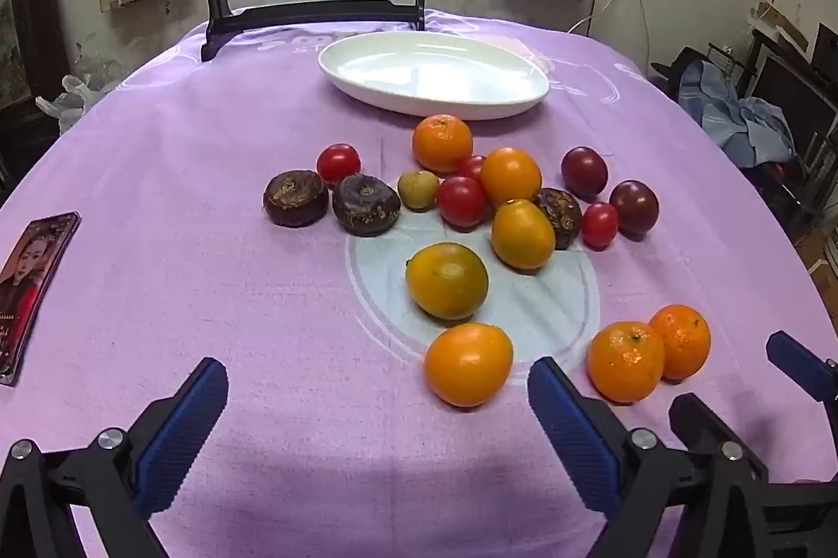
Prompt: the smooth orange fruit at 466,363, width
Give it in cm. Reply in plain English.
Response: The width of the smooth orange fruit at 466,363 is 3.8cm.

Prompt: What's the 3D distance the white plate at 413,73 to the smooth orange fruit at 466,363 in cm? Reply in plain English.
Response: Taking depth into account, the white plate at 413,73 and the smooth orange fruit at 466,363 are 36.6cm apart.

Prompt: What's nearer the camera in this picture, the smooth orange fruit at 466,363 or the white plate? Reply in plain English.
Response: From the camera's viewpoint, the closer of the smooth orange fruit at 466,363 and the white plate is the smooth orange fruit.

